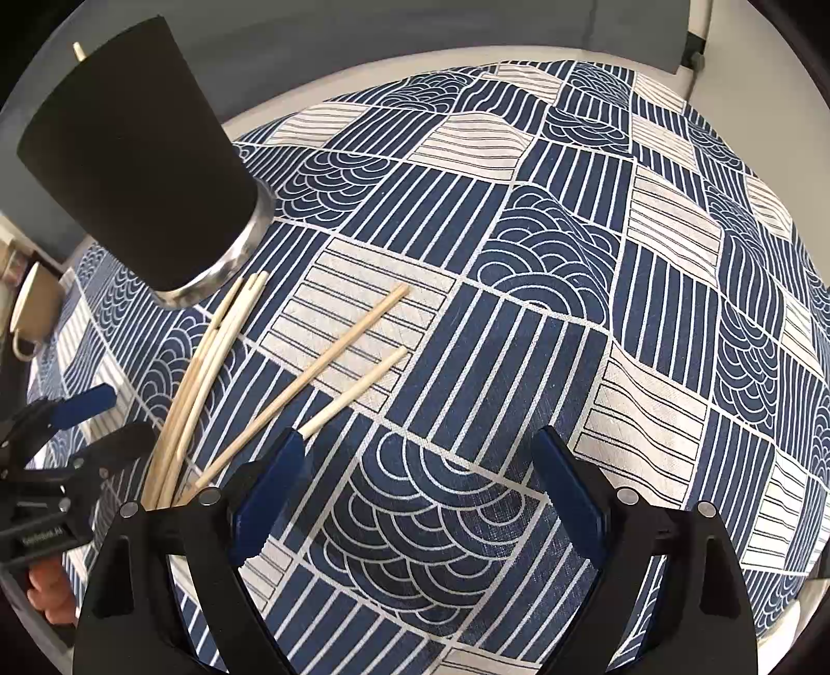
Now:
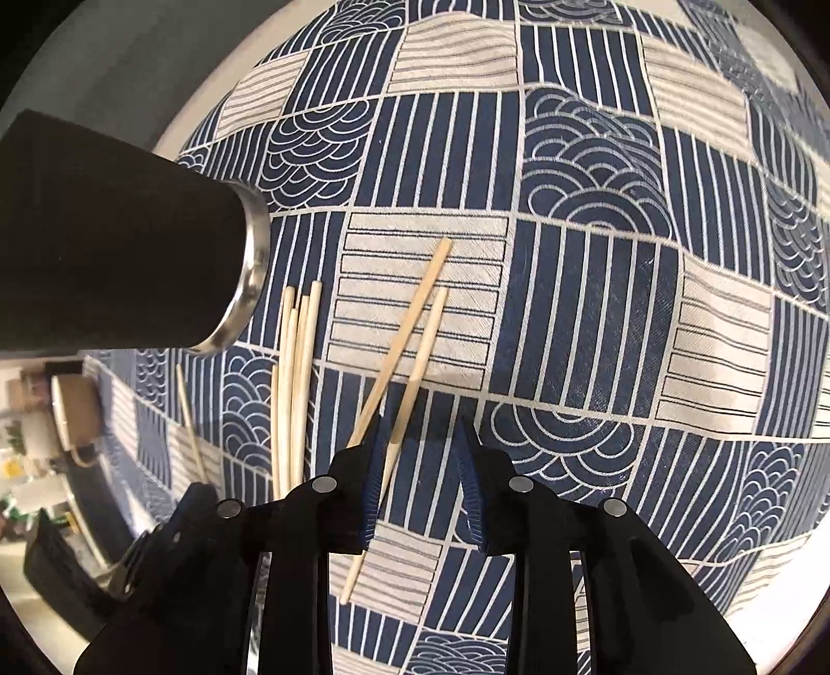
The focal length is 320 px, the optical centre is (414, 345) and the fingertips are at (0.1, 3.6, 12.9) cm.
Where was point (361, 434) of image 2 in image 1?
[261, 419]
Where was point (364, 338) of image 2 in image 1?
[298, 337]
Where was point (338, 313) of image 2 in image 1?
[287, 310]
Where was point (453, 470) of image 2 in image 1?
[325, 484]
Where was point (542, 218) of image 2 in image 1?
[485, 286]
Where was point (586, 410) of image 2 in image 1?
[476, 465]
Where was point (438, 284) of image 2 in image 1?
[381, 315]
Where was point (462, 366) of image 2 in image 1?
[371, 387]
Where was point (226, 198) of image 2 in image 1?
[250, 185]
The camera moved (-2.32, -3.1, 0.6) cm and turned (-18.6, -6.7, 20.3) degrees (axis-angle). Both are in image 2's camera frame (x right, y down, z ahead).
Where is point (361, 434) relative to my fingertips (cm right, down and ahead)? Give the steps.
Match in image 1: (261, 419)
Lens distortion: too large to triangulate
Depth by eye ≈ 14.1 cm
Right of the camera ≈ -2.4 cm
Down from the camera ≈ 4.1 cm
From the fingertips = (right, down, depth) - fingertips = (-2.4, 4.1, 14.1) - (0.1, 3.6, 12.9) = (-2.5, 0.5, 1.2) cm
If I closed now, would that point be between the fingertips? maybe
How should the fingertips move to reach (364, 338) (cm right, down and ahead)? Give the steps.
Match in image 1: (298, 337)
Lens distortion: small
Corrected for the turn = (298, 337) rotated by (18.6, 6.7, -20.3) degrees = (321, 269)
Disparity in y = 269 - 338 = -69 px
Pixels from centre = 269 - 345 = -76 px
Depth = (focal length * move down - pixels from centre * move ahead) / disparity = (320 * (-3.1) - (-76) * 0.6) / (-69) = (-992 - (-45.6)) / (-69) = -946.4 / (-69) = 13.7 cm
Right of the camera = (x - centre x) * depth / focal length = (364 - 414) * 13.7 / 320 = -2.1 cm
Down from the camera = (y - centre y) * depth / focal length = (338 - 345) * 13.7 / 320 = -0.3 cm
From the fingertips = (right, down, depth) - fingertips = (-2.1, -0.3, 13.7) - (0.1, 3.6, 12.9) = (-2.2, -3.9, 0.8) cm
If I closed now, would that point be between the fingertips? no
